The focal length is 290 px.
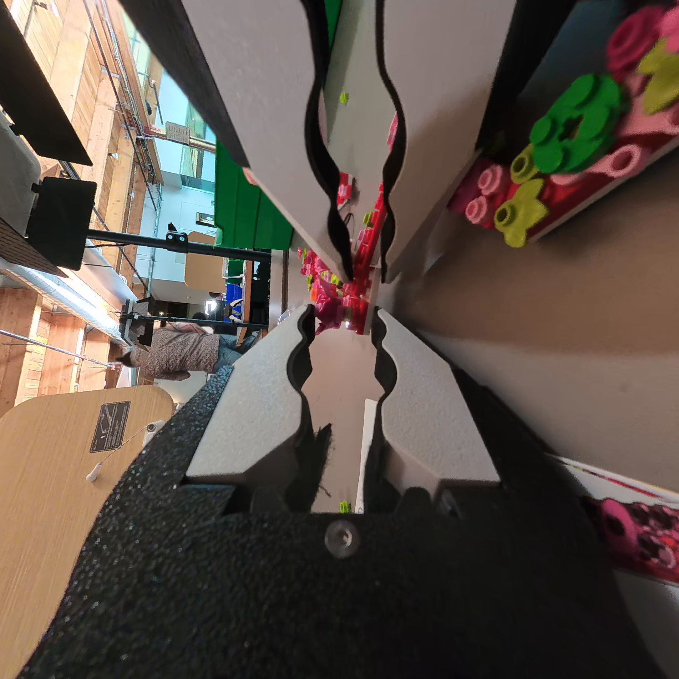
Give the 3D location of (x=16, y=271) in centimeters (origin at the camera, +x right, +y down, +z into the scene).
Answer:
(-300.2, -62.7, 266.7)

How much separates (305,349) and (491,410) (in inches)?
2.45

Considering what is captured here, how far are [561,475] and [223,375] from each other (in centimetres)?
9.6

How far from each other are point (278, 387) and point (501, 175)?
3.25 inches

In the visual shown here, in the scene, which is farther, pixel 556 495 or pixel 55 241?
pixel 55 241

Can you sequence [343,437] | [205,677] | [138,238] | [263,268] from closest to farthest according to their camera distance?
1. [205,677]
2. [343,437]
3. [138,238]
4. [263,268]

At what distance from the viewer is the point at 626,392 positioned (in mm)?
61

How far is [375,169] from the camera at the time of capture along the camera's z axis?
18.0cm

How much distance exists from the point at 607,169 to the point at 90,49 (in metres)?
7.320

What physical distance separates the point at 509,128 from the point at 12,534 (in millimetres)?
590

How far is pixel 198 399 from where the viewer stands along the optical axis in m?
0.082

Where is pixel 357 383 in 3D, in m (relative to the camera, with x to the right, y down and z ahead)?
(0.011, 0.028, 0.185)

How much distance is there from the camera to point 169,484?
6.1 centimetres

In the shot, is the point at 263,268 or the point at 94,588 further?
the point at 263,268

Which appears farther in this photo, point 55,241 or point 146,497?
point 55,241

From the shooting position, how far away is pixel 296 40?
0.061 m

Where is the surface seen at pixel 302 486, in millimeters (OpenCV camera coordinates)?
(-31, 123, 241)

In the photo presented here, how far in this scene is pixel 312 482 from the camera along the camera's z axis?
0.242 meters

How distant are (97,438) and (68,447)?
35mm

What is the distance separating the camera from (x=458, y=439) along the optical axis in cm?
7.1

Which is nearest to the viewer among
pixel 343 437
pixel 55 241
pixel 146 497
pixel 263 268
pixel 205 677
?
pixel 205 677

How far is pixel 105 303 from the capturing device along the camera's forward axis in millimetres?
4987

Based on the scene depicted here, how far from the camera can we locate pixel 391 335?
0.361 feet
